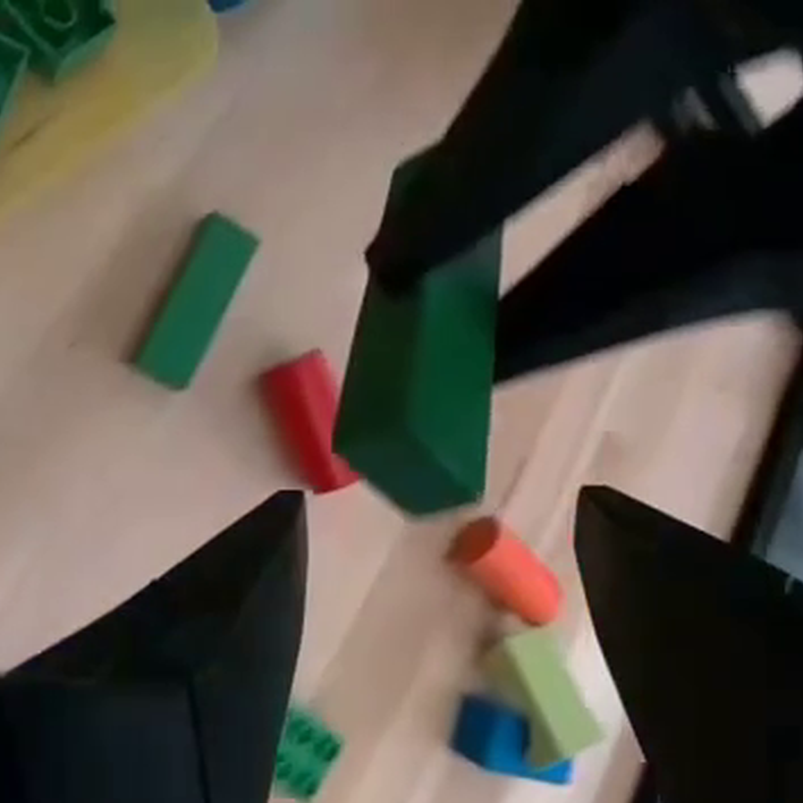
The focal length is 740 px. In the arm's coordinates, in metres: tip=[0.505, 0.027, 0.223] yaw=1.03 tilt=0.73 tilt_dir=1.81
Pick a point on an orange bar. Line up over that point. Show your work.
Orange bar: at (491, 554)
Where the gripper would land: (95, 511)
Offset right in the image: about 0.186 m
Offset up in the image: about -0.022 m
Image right, in the arm's axes = (cos(yaw), sin(yaw)) = (cos(1.03), sin(1.03)) = (0.515, 0.857)
Image up, in the arm's axes = (-sin(yaw), cos(yaw)) = (-0.857, 0.515)
Move = offset right * image right + offset up * image up = 0.186 * (0.515, 0.857) + (-0.022) * (-0.857, 0.515) = (0.115, 0.148) m
Goal = tip + move = (0.505, 0.027) + (0.115, 0.148) = (0.620, 0.175) m
Length of the move = sqrt(0.115^2 + 0.148^2) = 0.187 m
Lined up before moving (within 0.02 m)? 0.187 >= 0.02, so no
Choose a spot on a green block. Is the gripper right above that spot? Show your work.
Green block: at (223, 246)
Where the gripper would land: (95, 511)
Offset right in the image: about 0.041 m
Offset up in the image: about 0.112 m
Image right, in the arm's axes = (cos(yaw), sin(yaw)) = (cos(1.03), sin(1.03)) = (0.515, 0.857)
Image up, in the arm's axes = (-sin(yaw), cos(yaw)) = (-0.857, 0.515)
Move = offset right * image right + offset up * image up = 0.041 * (0.515, 0.857) + 0.112 * (-0.857, 0.515) = (-0.075, 0.093) m
Goal = tip + move = (0.505, 0.027) + (-0.075, 0.093) = (0.430, 0.120) m
Length of the move = sqrt((-0.075)^2 + 0.093^2) = 0.119 m
Lined up (within 0.02 m)? 0.119 >= 0.02, so no
